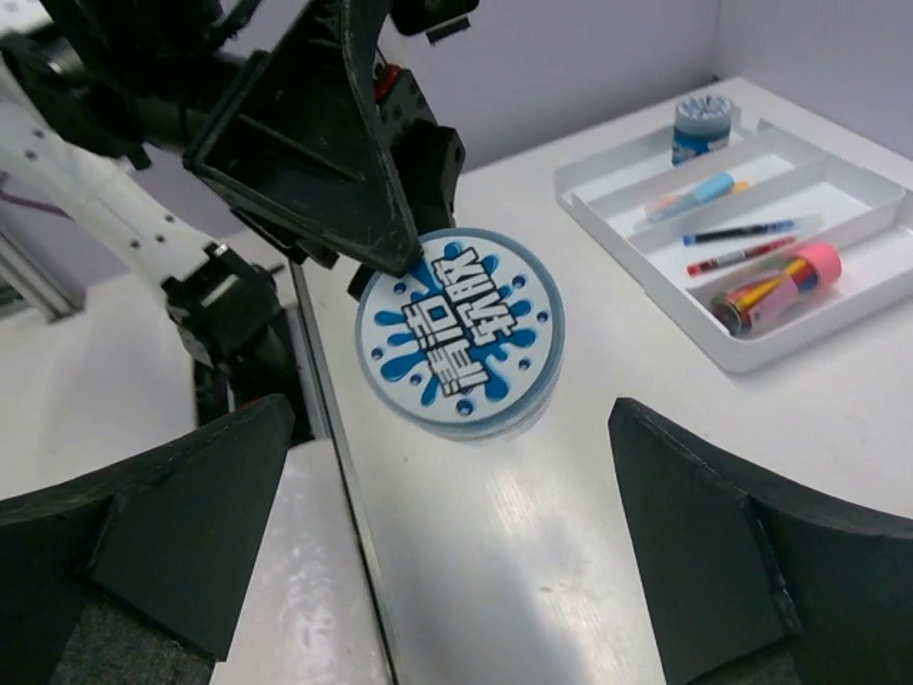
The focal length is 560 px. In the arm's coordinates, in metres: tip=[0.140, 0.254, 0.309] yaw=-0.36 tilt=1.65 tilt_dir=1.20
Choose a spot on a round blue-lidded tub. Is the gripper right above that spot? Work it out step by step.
Round blue-lidded tub: at (461, 336)
Where the gripper would land: (459, 445)
Error right in the picture ≈ 0.003 m
Error up in the picture ≈ 0.028 m
Picture right, in the arm's axes = (cos(yaw), sin(yaw)) = (cos(-0.36), sin(-0.36)) = (0.936, -0.352)
Picture up, in the arm's axes = (-sin(yaw), cos(yaw)) = (0.352, 0.936)
Move = error right × picture right + error up × picture up = 0.003 × (0.936, -0.352) + 0.028 × (0.352, 0.936) = (0.013, 0.025) m
New position = tip + move = (0.140, 0.254) + (0.013, 0.025) = (0.153, 0.279) m
Length of the move = √(0.013² + 0.025²) = 0.028 m
Lined up (within 0.02 m)? 0.028 ≥ 0.02, so no
